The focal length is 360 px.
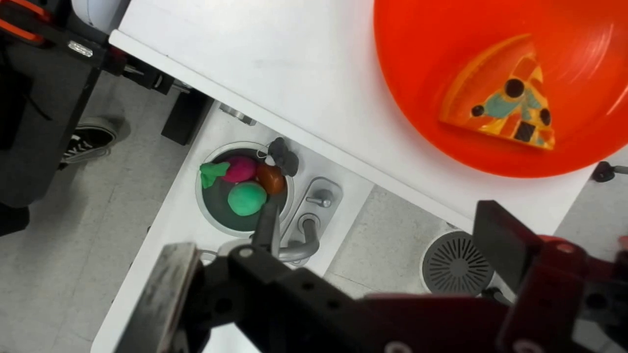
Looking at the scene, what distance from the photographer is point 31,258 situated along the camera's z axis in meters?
1.09

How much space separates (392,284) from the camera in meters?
1.16

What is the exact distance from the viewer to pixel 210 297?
0.362 ft

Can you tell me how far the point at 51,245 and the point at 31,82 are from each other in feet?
3.25

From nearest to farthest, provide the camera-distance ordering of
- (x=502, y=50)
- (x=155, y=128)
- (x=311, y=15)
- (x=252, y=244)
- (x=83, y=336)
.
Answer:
1. (x=252, y=244)
2. (x=502, y=50)
3. (x=311, y=15)
4. (x=155, y=128)
5. (x=83, y=336)

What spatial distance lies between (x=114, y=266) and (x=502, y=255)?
1.22m

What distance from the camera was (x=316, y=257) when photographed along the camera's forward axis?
643 mm

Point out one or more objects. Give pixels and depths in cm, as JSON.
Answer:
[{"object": "toy sink", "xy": [206, 215], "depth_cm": 62.8}, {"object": "orange plate", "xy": [417, 83], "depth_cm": 21.8}, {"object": "pizza slice", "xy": [510, 98], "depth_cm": 20.3}, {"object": "rat plush toy", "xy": [284, 156], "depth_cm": 61.4}, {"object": "grey faucet", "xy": [310, 237], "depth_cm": 53.9}]

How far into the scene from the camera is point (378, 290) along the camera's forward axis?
3.815ft

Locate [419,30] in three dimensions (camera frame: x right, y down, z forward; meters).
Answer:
(0.063, -0.087, 0.214)

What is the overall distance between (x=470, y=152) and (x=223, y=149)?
466mm

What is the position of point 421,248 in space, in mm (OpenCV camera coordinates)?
(346, 230, 1149)

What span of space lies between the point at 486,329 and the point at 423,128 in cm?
14.5

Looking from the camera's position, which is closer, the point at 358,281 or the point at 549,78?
the point at 549,78

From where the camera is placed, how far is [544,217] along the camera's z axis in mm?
237

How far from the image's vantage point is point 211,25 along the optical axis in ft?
0.70

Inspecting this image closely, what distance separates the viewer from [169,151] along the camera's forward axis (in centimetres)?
106.4

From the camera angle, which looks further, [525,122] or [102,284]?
[102,284]
